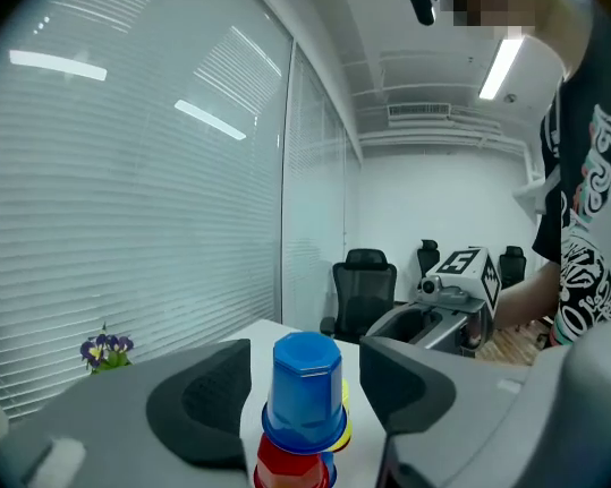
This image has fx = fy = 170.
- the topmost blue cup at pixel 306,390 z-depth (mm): 76
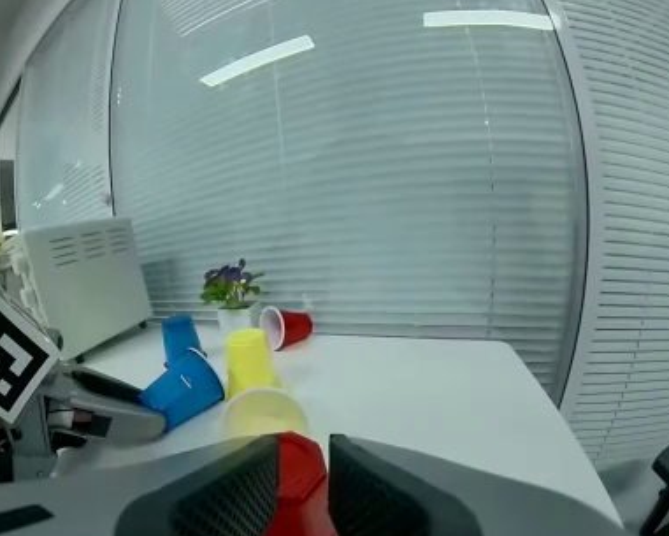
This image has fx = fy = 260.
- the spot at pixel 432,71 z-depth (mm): 407
